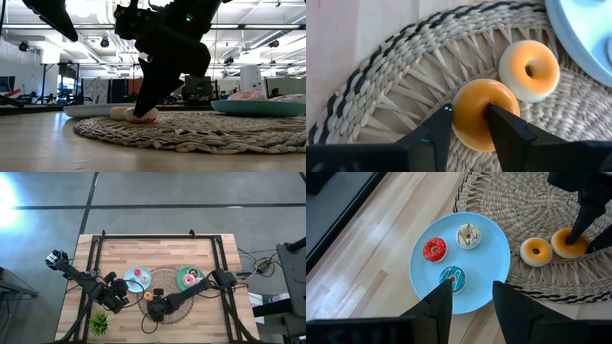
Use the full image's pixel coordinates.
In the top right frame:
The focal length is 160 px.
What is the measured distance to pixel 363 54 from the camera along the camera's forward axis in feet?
0.361

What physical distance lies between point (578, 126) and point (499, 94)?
0.096 m

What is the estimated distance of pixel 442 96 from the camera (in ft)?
0.384

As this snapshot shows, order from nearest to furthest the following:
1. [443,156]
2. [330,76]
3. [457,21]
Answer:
[443,156] → [330,76] → [457,21]

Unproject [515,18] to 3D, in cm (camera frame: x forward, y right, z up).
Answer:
(13.9, 5.2, 5.9)

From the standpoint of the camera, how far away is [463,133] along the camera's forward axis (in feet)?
0.324

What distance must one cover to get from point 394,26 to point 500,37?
8.6cm

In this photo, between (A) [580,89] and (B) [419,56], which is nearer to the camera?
(B) [419,56]

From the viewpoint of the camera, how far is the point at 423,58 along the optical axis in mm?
119

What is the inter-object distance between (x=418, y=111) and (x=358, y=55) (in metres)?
0.057

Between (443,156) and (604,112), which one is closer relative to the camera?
(443,156)

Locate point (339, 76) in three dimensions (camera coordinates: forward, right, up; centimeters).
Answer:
(10.4, -8.0, 0.6)

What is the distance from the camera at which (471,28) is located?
0.427 feet

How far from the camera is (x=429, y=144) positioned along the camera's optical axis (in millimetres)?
57

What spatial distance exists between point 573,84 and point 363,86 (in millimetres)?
176

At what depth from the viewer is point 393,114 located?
0.354 feet

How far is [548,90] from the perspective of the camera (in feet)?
0.358
